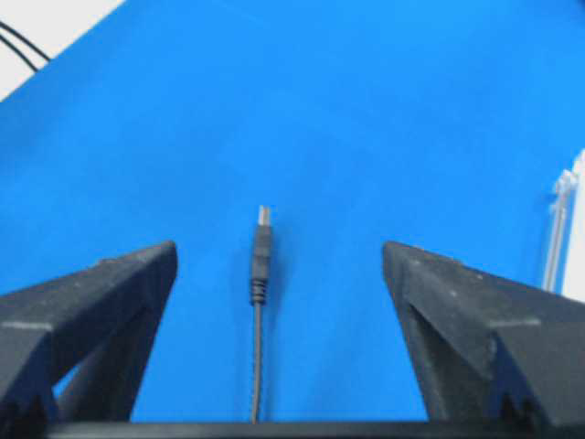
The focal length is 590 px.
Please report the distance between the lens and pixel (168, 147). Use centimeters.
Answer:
32.2 cm.
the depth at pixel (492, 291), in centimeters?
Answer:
10.3 cm.
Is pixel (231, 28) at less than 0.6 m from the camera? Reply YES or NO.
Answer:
YES.
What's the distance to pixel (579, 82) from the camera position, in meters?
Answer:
0.416 m.
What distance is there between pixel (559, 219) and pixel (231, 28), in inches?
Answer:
9.2 in.
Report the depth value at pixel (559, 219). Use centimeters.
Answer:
31.8 cm.
